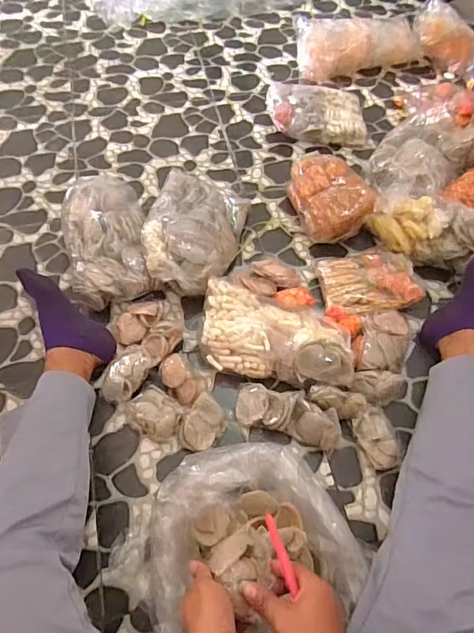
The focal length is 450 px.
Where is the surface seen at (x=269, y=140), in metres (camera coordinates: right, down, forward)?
(0.087, -0.476, 1.211)

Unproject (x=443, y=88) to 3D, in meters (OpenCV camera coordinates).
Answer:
(0.561, -0.620, 1.220)

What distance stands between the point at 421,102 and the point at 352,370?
85.8 cm

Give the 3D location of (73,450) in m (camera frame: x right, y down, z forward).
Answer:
(-0.240, 0.195, 0.655)

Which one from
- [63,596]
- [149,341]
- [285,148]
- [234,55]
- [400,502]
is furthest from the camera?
[234,55]

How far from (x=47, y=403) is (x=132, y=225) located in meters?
0.408

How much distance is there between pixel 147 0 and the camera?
56.71 inches

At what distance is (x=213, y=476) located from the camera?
2.190ft

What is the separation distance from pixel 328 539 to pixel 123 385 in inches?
16.36

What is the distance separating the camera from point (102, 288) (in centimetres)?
87.0

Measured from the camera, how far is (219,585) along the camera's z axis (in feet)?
1.656

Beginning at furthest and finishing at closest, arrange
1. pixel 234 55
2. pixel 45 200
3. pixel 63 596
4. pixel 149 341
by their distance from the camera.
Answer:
pixel 234 55 → pixel 45 200 → pixel 149 341 → pixel 63 596

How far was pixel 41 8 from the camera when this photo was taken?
1.483m

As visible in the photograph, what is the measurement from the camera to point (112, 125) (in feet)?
3.946

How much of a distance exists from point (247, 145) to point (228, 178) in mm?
132

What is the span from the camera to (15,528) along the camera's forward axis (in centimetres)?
53.9

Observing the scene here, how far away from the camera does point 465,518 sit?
1.840 feet

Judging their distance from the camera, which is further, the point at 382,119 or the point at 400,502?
the point at 382,119

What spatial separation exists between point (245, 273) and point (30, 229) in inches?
20.12

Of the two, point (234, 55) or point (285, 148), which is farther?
point (234, 55)

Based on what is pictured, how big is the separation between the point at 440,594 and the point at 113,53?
5.056ft

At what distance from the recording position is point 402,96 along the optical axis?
1.260 m

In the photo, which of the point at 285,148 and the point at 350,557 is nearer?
the point at 350,557
